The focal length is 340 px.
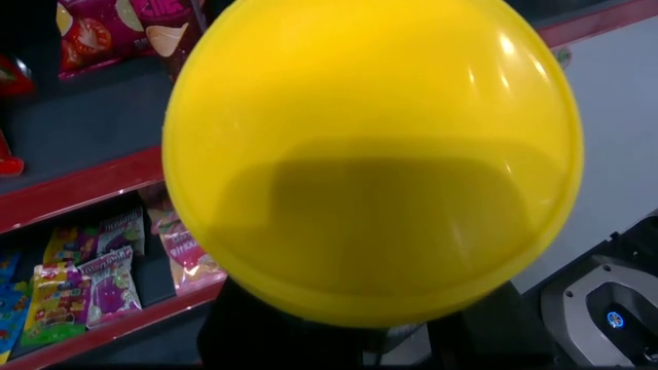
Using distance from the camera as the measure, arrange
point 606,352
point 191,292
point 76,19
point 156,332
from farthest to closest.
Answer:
point 156,332, point 191,292, point 76,19, point 606,352

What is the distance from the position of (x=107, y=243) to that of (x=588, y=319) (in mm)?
860

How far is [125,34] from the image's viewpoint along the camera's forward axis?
1.465ft

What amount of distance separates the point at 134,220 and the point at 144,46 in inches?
18.09

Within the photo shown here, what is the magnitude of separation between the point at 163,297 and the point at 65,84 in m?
0.435

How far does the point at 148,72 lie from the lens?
463 millimetres

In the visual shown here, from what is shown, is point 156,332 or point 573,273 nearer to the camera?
point 573,273

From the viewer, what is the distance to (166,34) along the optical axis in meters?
0.352

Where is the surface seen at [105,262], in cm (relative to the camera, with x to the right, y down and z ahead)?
(-46.6, 15.7, 70.0)

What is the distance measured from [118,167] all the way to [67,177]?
0.052m

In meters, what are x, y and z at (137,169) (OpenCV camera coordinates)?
(-0.214, -0.021, 0.376)

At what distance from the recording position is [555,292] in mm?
367

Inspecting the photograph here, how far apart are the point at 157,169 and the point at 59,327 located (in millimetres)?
522

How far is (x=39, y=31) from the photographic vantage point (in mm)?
499

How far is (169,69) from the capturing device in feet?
1.313

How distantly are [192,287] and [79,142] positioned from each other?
400mm

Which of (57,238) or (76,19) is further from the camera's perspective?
(57,238)

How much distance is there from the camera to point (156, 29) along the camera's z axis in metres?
0.351

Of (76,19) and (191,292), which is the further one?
(191,292)

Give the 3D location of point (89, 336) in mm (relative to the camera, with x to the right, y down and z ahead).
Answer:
(-471, 296, 661)

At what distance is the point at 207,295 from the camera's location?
0.698 metres

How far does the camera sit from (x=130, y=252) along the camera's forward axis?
28.02 inches

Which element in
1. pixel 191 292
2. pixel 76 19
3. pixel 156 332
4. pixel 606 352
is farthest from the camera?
pixel 156 332
